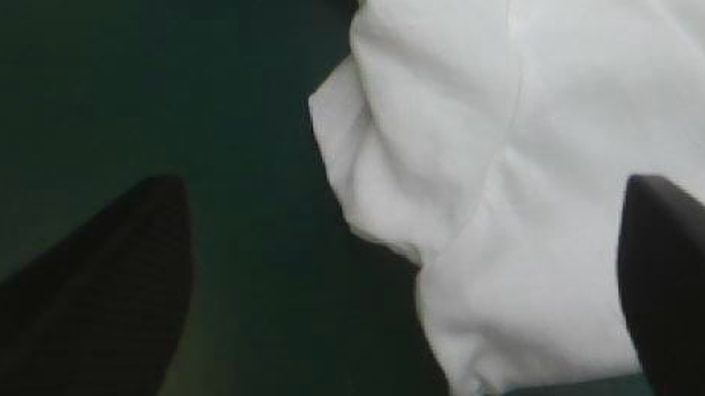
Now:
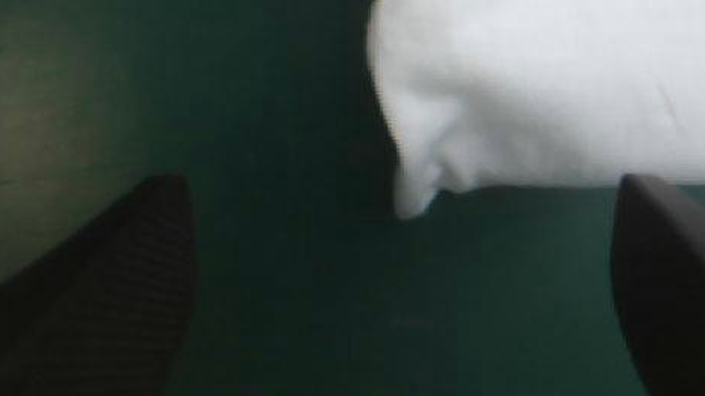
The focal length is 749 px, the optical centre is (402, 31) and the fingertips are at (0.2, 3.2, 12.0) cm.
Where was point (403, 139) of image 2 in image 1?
[448, 367]
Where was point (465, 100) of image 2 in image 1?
[483, 334]
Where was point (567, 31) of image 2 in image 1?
[542, 278]
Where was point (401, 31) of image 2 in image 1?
[435, 295]
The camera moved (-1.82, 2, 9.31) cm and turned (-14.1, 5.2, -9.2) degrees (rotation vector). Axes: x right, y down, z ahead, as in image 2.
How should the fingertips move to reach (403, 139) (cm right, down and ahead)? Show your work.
In image 1: (448, 367)
Lens distortion: small
Without the rotation = (448, 367) rotated by (14.1, -5.2, 9.2) degrees = (343, 162)
Shift in x = 343 - 403 = -60 px
Pixels from centre = 343 - 402 = -59 px
Depth = (focal length × move right - pixels from centre × move ahead) / shift = (749 × (-1.82) - (-59) × 9.31) / (-60) = (-1363.18 - (-549.29)) / (-60) = -813.89 / (-60) = 13.6 cm
Right of the camera = (x - centre x) × depth / focal length = (403 - 402) × 13.6 / 749 = 0.0 cm
Down from the camera = (y - centre y) × depth / focal length = (139 - 31) × 13.6 / 749 = 2.0 cm
Offset = (right, down, depth) - fingertips = (0.0, 2.0, 13.6) - (0.2, 3.2, 12.0) = (-0.2, -1.2, 1.6) cm
Between the fingers? no
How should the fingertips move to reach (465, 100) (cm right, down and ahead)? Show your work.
In image 1: (483, 334)
Lens distortion: small
Without the rotation = (483, 334) rotated by (14.1, -5.2, 9.2) degrees = (380, 138)
Shift in x = 380 - 465 = -85 px
Pixels from centre = 380 - 402 = -22 px
Depth = (focal length × move right - pixels from centre × move ahead) / shift = (749 × (-1.82) - (-22) × 9.31) / (-85) = (-1363.18 - (-204.82)) / (-85) = -1158.36 / (-85) = 13.6 cm
Right of the camera = (x - centre x) × depth / focal length = (465 - 402) × 13.6 / 749 = 1.1 cm
Down from the camera = (y - centre y) × depth / focal length = (100 - 31) × 13.6 / 749 = 1.3 cm
Offset = (right, down, depth) - fingertips = (1.1, 1.3, 13.6) - (0.2, 3.2, 12.0) = (0.9, -1.9, 1.6) cm
Between the fingers? no
